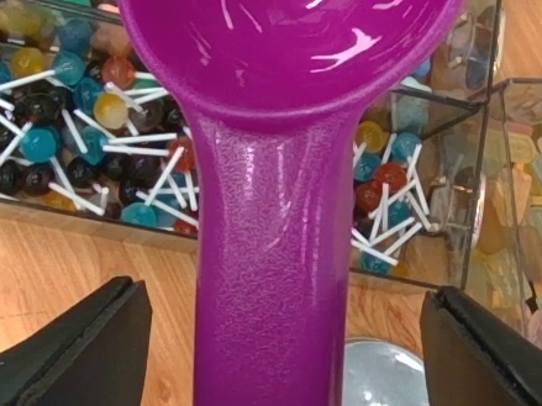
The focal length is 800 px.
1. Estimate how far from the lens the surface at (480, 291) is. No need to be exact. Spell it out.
thirty-eight centimetres
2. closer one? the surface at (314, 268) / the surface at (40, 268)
the surface at (314, 268)
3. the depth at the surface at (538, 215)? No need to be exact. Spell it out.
thirty-nine centimetres
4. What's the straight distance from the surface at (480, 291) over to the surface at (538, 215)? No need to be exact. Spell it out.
five centimetres
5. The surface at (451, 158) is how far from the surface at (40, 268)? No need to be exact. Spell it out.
nineteen centimetres
